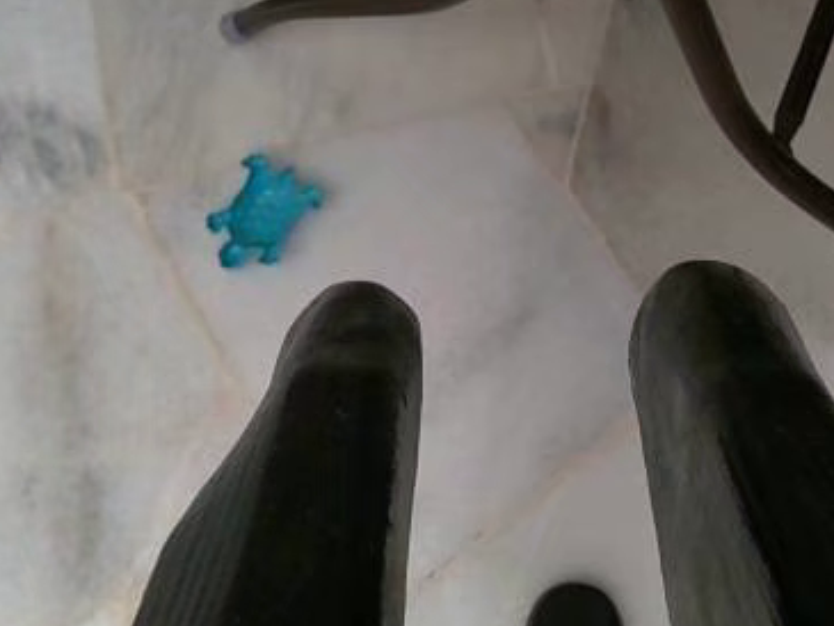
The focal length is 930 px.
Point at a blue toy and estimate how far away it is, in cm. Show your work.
Pixel: (261, 209)
Edges: (222, 266), (292, 167)
Span in the image = sqrt((292 - 222)^2 + (266 - 167)^2) = 121 px
Real span ≈ 9.4 cm
Depth = focal length * real span / span in the image = 930 * 9.4 / 121 = 72.2 cm
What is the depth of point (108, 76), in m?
0.781
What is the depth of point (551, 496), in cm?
66.6
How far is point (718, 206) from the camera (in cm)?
71.3
